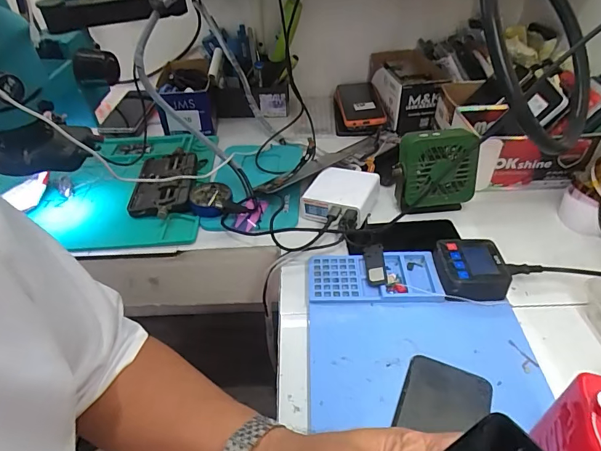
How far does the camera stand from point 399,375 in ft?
1.236

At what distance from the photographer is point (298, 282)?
47.9 cm

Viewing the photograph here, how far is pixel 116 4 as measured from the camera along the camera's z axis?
0.618m

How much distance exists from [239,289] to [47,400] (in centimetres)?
34.0

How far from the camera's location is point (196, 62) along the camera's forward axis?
2.656 feet

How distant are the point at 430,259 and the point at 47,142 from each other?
1.609ft

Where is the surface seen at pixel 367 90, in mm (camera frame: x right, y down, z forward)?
(129, -259, 767)

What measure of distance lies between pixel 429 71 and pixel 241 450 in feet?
2.258

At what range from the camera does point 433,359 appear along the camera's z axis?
0.389 m

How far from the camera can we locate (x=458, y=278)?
16.67 inches

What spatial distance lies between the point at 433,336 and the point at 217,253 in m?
0.282

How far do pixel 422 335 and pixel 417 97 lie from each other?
0.449 meters

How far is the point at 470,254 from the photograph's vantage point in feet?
1.476

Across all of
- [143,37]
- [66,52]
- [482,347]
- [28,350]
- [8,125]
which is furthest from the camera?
[143,37]

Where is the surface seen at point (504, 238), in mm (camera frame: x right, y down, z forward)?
(282, 17, 554)

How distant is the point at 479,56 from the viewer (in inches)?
26.39

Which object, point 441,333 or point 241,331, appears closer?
point 441,333

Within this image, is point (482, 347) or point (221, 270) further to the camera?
point (221, 270)

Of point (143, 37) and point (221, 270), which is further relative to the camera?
point (143, 37)

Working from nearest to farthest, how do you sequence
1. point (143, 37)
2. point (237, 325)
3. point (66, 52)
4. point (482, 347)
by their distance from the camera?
point (482, 347) < point (66, 52) < point (143, 37) < point (237, 325)

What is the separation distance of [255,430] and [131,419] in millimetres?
110

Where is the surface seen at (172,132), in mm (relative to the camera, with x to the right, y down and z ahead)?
(-236, -171, 738)

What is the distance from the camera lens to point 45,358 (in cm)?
24.6
